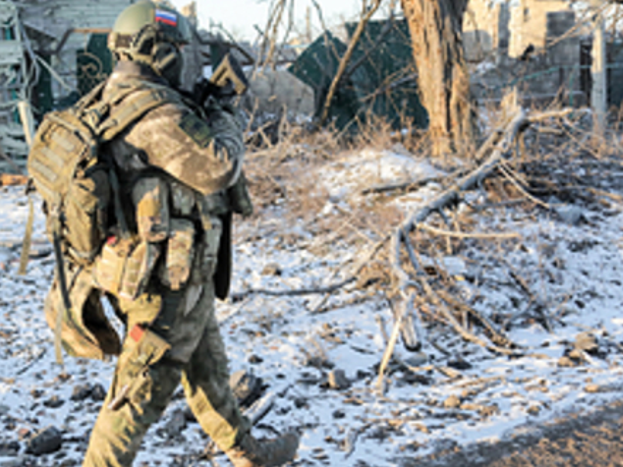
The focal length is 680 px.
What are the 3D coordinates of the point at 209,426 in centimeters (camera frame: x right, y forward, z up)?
(-44, 287, -82)

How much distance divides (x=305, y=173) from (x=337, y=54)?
3.96 metres

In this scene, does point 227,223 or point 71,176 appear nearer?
point 71,176

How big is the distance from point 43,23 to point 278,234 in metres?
8.21

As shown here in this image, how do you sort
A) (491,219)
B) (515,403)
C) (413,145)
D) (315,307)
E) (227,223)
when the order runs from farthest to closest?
(413,145)
(491,219)
(315,307)
(515,403)
(227,223)

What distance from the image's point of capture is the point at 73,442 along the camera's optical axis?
3.38 metres

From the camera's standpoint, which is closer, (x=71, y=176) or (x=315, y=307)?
(x=71, y=176)

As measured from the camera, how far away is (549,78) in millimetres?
15342

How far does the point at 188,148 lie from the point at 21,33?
10256 mm

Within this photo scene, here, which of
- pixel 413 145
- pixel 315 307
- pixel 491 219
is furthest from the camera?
pixel 413 145

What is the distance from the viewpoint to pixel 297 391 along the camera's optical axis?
4.06 meters

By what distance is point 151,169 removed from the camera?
8.21ft

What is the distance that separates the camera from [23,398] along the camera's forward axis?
3.80 metres

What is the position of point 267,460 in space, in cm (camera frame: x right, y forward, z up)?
(-19, 294, -99)

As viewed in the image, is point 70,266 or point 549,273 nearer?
point 70,266

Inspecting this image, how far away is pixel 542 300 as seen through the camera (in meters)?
5.38

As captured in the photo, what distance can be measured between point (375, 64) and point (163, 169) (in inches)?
365

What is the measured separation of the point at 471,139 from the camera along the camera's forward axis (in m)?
7.82

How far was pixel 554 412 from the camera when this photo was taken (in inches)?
150

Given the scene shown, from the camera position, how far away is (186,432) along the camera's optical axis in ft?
11.5

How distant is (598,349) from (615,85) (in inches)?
471

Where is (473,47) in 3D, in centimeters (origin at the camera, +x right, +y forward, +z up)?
(432, 1914, 501)

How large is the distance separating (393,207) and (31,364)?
11.2 ft
